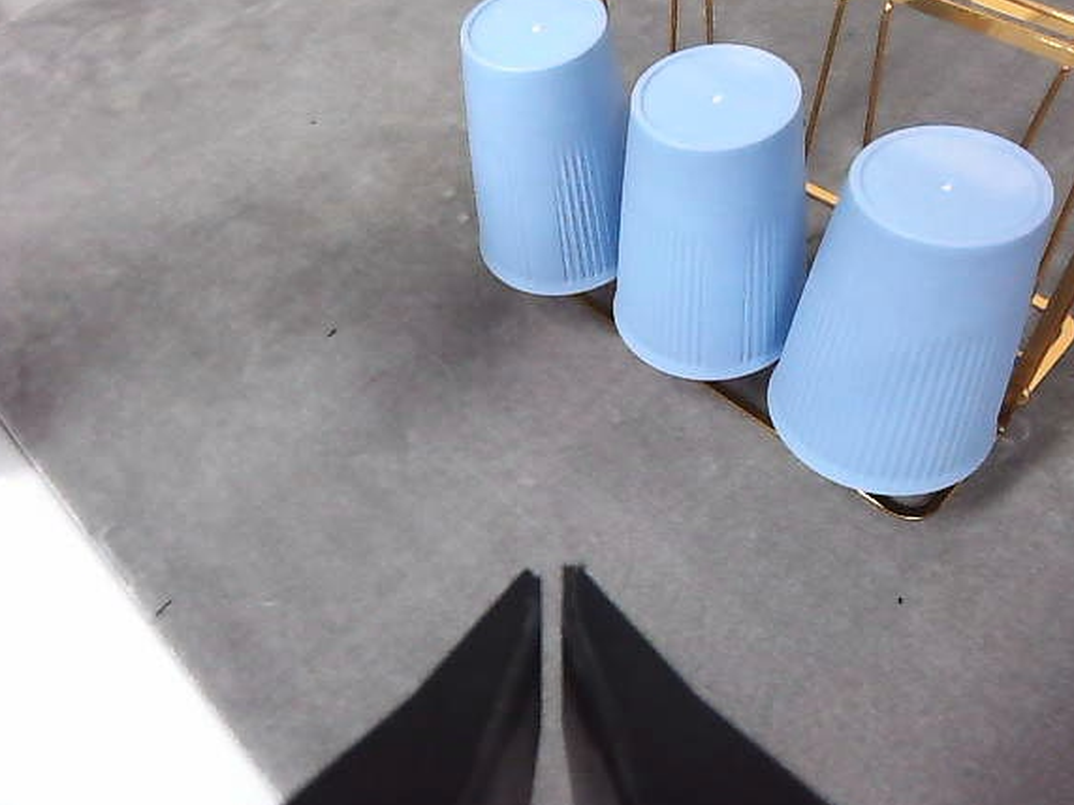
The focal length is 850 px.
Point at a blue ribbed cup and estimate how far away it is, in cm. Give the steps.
Position in the image: (894, 369)
Edges: (861, 490), (957, 128)
Size in pixels = sqrt((957 - 861)**2 + (490 - 128)**2) = 375 px
Physical size ~ 11.5 cm
Distance = focal length * physical size / size in pixels = 850 * 11.5 / 375 = 26.1 cm
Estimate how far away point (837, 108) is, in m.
0.472
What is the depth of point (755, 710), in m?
0.315
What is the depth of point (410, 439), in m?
0.406
